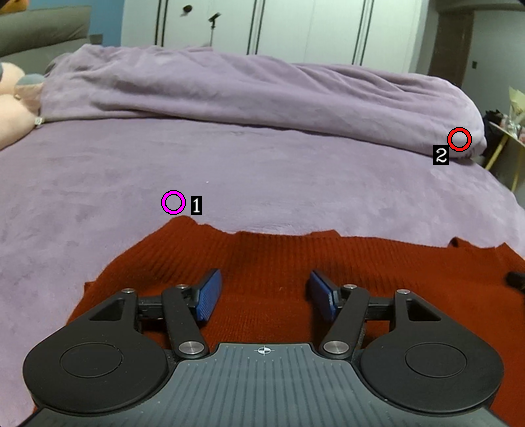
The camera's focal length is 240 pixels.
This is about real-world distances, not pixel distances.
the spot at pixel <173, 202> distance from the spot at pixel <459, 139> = 66.9 centimeters
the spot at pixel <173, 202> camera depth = 23.1 centimeters
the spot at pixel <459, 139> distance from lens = 46.2 centimeters
